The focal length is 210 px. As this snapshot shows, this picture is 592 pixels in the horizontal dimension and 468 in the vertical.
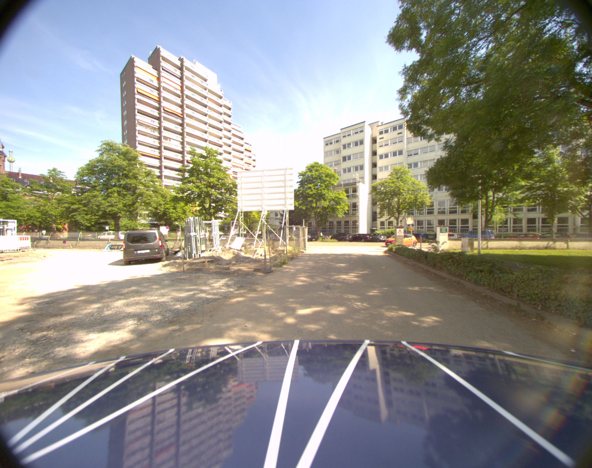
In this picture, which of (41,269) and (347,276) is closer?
(347,276)

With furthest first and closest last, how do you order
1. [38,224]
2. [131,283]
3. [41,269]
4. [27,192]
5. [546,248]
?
[38,224]
[27,192]
[546,248]
[41,269]
[131,283]

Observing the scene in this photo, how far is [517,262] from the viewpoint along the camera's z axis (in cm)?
942

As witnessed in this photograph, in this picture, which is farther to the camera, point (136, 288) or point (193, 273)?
point (193, 273)

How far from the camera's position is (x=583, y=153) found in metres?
8.29

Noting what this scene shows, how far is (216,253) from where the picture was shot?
15097mm

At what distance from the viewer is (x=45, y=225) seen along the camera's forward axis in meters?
58.9

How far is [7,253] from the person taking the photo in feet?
48.9

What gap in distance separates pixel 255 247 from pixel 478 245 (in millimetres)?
16924

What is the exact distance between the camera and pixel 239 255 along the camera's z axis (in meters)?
12.7

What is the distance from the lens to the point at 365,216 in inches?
1769

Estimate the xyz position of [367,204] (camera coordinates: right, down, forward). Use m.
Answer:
(15.63, -7.00, 46.15)

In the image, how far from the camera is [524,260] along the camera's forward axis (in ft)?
33.0

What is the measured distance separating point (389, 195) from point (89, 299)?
3965 cm

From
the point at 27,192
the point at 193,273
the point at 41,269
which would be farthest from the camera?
the point at 27,192

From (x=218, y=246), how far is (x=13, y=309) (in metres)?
12.8

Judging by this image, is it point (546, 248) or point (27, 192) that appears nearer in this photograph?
point (546, 248)

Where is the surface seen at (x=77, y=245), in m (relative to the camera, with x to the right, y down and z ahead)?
(-23.36, 0.94, 22.15)

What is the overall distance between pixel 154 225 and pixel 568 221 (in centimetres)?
9052

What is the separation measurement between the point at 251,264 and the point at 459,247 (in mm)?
14825

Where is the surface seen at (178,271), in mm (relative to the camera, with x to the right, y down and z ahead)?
(-5208, 1558, 9165)

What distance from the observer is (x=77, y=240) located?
22125 millimetres

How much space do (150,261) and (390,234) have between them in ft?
126
